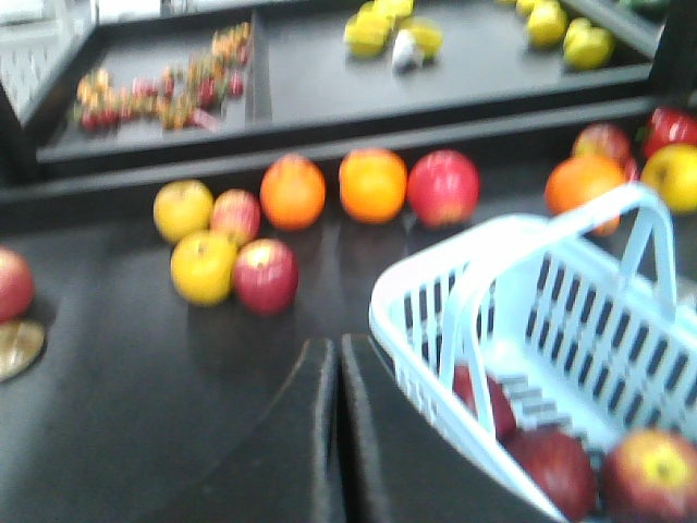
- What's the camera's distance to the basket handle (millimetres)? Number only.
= 317
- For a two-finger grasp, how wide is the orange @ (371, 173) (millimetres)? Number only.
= 88
